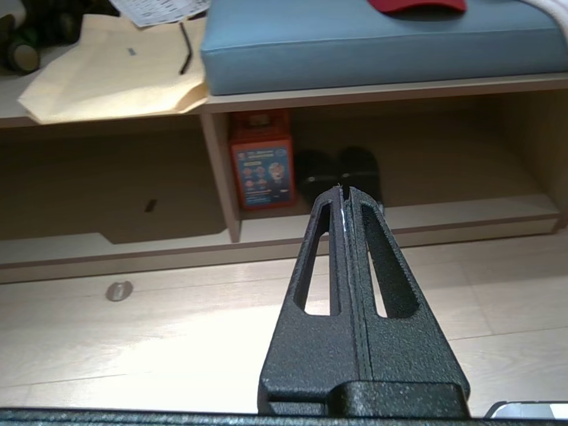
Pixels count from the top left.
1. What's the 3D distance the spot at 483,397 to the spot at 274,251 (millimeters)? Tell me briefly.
The spot at 483,397 and the spot at 274,251 are 524 millimeters apart.
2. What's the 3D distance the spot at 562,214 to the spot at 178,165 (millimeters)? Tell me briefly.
The spot at 562,214 and the spot at 178,165 are 1007 millimeters apart.
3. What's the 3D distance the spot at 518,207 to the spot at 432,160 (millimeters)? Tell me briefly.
The spot at 518,207 and the spot at 432,160 are 256 millimeters apart.
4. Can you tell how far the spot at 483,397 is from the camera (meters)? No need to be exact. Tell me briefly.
From the lens, the spot at 483,397 is about 0.68 meters away.
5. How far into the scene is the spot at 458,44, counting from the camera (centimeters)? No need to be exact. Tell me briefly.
The estimated depth of the spot at 458,44 from the camera is 63 centimeters.
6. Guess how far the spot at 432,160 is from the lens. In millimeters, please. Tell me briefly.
From the viewpoint of this photo, the spot at 432,160 is 1054 millimeters away.
